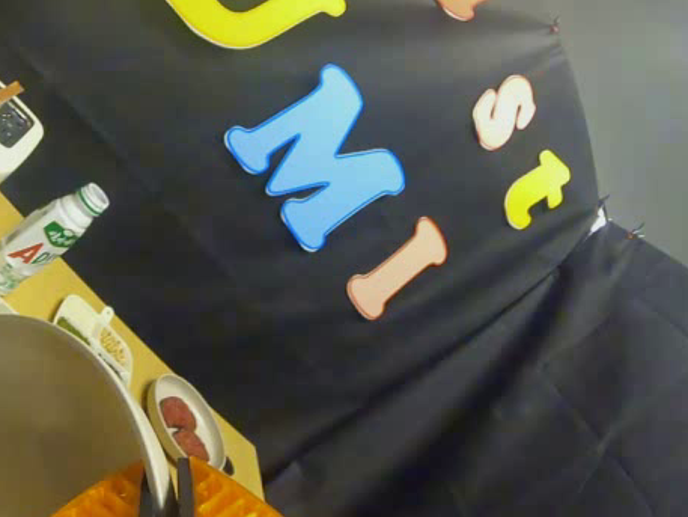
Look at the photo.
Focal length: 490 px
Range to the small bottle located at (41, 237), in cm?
Roughly 45 cm.
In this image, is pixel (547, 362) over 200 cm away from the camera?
No.
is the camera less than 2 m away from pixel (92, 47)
Yes.
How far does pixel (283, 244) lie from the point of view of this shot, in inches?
Roughly 42 in.
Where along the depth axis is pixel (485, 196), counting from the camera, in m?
Roughly 1.29 m.
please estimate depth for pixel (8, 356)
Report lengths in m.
Roughly 0.16 m.
